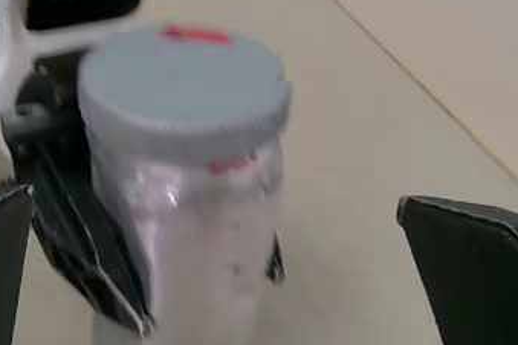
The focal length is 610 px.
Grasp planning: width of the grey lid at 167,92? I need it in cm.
5.0 cm
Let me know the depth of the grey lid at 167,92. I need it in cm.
14.2 cm
